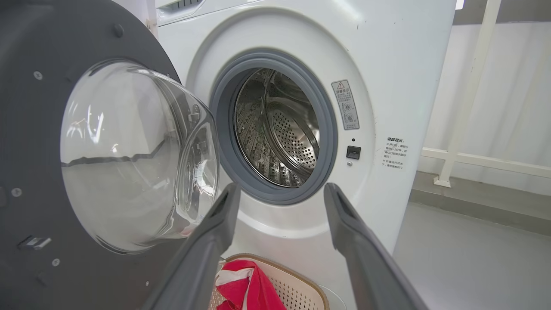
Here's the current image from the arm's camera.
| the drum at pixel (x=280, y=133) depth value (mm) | 799 |
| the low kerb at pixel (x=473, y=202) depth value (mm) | 914 |
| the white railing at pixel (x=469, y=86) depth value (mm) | 798 |
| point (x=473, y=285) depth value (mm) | 593 |
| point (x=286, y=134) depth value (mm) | 797 |
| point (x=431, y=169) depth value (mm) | 1026 |
